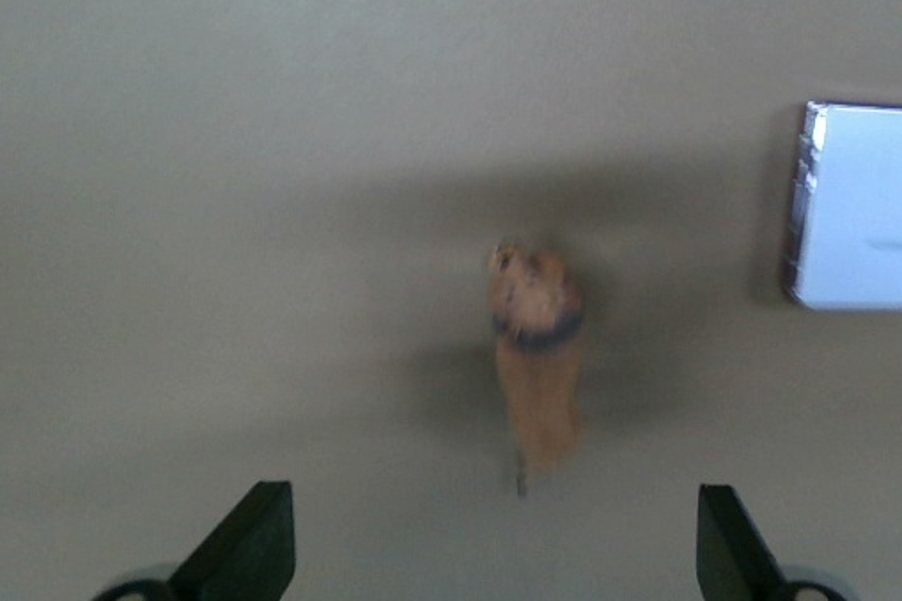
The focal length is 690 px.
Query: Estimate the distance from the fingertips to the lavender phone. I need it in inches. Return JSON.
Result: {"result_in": 7.8}
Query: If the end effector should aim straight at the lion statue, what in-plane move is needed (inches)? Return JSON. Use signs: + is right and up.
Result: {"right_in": 0.4, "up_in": 0.4}
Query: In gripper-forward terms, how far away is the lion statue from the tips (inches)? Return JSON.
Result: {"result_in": 3.0}
